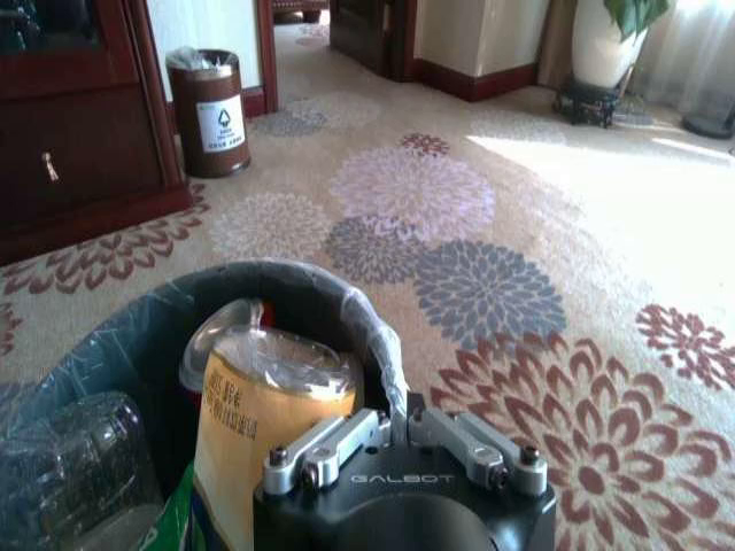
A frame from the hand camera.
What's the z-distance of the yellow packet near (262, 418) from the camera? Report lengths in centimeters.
around 14.7 cm
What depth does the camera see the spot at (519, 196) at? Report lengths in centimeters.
around 126.3 cm
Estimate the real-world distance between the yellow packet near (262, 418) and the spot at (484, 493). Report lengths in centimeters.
around 8.5 cm
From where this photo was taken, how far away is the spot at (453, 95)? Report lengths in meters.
around 2.005 m
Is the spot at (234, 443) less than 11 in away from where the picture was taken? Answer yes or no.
yes
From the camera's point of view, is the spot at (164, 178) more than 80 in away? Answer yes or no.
no
